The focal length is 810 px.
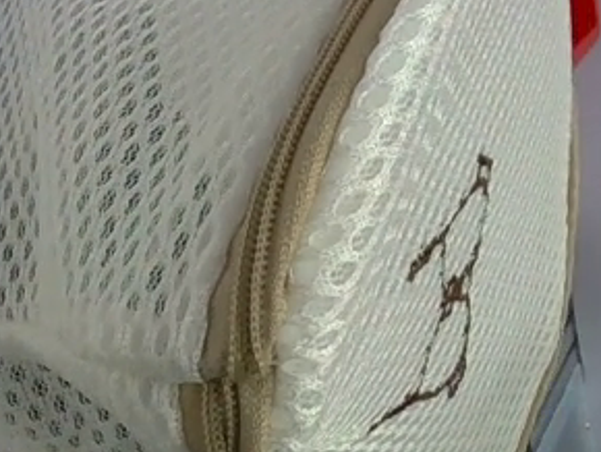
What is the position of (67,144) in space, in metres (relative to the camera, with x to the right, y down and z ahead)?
(-0.037, -0.013, 0.130)

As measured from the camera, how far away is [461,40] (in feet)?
0.438

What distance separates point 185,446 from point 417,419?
0.203 ft

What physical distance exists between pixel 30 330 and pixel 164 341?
27 mm

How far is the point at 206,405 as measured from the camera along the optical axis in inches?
4.12

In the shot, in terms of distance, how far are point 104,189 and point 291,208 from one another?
32 millimetres

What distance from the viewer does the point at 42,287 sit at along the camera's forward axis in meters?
0.123

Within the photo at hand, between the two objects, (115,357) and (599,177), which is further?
(599,177)

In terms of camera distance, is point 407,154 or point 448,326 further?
point 448,326

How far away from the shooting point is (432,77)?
12.7cm

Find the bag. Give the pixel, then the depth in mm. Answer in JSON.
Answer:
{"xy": [96, 204], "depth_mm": 123}

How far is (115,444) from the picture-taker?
0.402 feet

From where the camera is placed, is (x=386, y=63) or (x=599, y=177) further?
(x=599, y=177)

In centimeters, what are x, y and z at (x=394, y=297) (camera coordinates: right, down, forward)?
(1.6, 1.2, 13.5)

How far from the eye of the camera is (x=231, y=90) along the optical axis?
12.3cm

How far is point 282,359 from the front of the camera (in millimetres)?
104

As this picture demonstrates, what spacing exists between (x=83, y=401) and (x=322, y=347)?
0.041 m

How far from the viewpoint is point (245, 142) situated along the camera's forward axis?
0.116m
